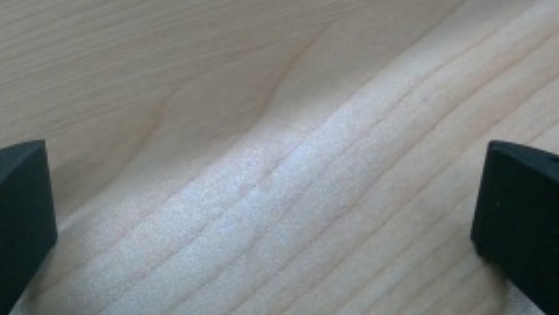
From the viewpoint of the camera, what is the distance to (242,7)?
149 mm

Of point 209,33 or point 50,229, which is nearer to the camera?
point 50,229

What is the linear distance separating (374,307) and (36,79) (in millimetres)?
109

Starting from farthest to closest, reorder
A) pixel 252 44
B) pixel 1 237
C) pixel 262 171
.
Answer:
pixel 252 44 > pixel 262 171 > pixel 1 237

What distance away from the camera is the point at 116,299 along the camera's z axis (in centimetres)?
9.3

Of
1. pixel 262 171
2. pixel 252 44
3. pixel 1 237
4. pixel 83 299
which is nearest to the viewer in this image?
pixel 1 237

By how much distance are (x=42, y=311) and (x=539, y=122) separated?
5.31 inches

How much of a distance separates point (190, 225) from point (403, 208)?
0.05m

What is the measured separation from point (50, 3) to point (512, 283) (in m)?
0.15

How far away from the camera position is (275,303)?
0.10 metres

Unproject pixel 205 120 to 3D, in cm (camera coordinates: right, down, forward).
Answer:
(-2.1, -1.0, 12.1)

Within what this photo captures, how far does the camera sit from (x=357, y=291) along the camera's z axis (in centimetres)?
10.1

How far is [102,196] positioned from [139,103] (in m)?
0.03

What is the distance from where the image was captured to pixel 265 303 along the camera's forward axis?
9.7 cm

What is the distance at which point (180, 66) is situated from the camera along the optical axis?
0.13 m

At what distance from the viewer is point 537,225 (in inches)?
3.17

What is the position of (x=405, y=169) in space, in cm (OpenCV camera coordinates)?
(3.1, 0.3, 11.9)

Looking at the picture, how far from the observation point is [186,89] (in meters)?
0.13

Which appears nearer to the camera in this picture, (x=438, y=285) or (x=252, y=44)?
(x=438, y=285)

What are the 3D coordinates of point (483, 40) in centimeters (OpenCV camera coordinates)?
(6.5, -3.8, 15.0)

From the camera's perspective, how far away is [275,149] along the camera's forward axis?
0.389 feet

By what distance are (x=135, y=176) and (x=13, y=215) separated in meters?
0.04

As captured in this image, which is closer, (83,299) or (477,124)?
(83,299)
